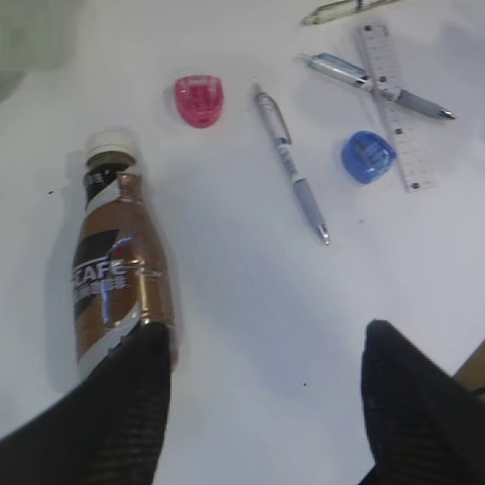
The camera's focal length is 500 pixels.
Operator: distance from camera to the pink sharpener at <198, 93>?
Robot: 38.8 cm
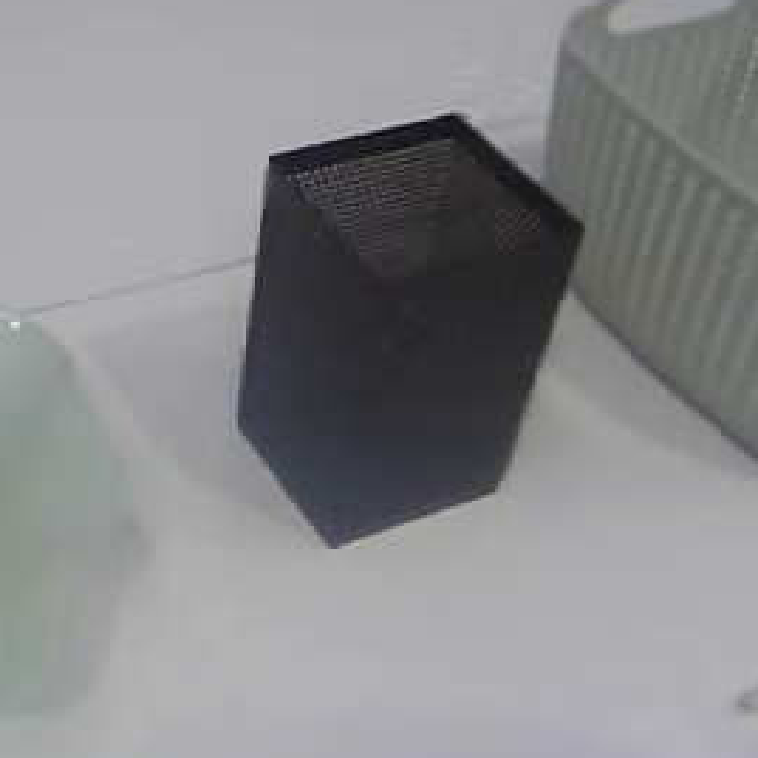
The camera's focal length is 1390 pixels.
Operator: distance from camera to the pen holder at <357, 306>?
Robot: 40.4 cm
